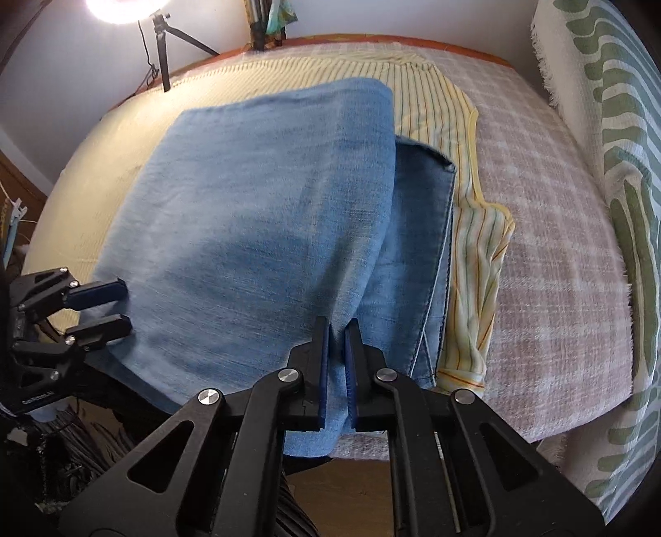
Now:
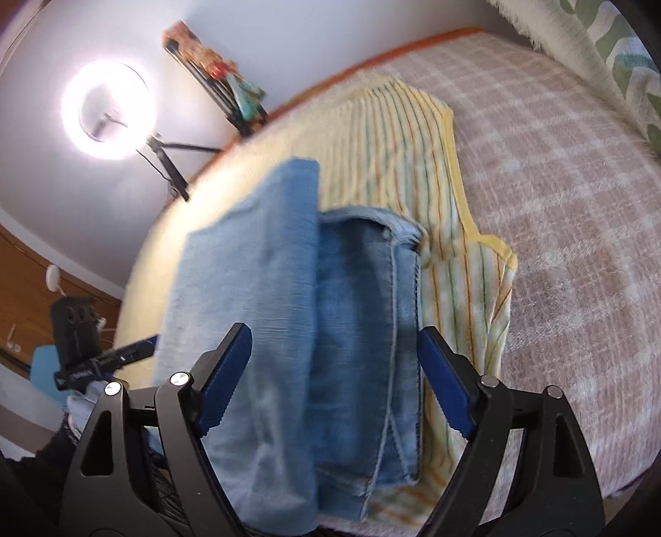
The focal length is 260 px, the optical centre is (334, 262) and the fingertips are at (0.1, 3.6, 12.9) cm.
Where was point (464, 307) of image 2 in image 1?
[474, 245]
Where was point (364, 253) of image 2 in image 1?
[422, 175]
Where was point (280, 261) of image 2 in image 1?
[365, 153]
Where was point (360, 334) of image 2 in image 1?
[403, 239]
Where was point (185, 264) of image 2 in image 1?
[176, 139]
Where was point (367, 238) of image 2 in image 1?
[428, 166]
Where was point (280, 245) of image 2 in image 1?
[364, 140]
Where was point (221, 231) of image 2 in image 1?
[244, 113]
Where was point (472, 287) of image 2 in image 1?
[483, 232]
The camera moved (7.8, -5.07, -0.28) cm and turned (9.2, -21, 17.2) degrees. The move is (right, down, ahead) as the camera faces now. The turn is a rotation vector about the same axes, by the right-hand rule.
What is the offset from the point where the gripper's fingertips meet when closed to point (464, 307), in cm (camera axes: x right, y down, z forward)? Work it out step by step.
Same point in image 1: (474, 245)
Lens distortion: too large to triangulate
Depth by eye: about 12.3 cm
Right of the camera: about 6.9 cm
Down from the camera: about 2.4 cm
From the fingertips = (right, down, depth) - fingertips = (6.9, 2.4, 12.3) - (0.1, 3.6, 12.9) = (6.8, -1.2, -0.6) cm
Is that point where the fingertips would close? no
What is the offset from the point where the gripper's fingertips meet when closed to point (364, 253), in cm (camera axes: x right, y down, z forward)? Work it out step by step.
Same point in image 1: (422, 175)
Lens distortion: small
Without the rotation = (422, 175) rotated by (-9.2, 21, -17.2) degrees = (508, 167)
Disparity in x = 508 - 364 = 144 px
Pixels from centre = 508 - 334 = 174 px
Depth = (focal length * move right - pixels from centre * move ahead) / disparity = (260 * 7.8 - 174 * (-0.28)) / 144 = (2028 - (-48.72)) / 144 = 2076.72 / 144 = 14.4 cm
Right of the camera = (x - centre x) * depth / focal length = (364 - 334) * 14.4 / 260 = 1.7 cm
Down from the camera = (y - centre y) * depth / focal length = (253 - 262) * 14.4 / 260 = -0.5 cm
From the fingertips = (right, down, depth) - fingertips = (1.7, -0.5, 14.4) - (0.1, 3.6, 12.9) = (1.6, -4.1, 1.5) cm
Is that point where the fingertips would close? no
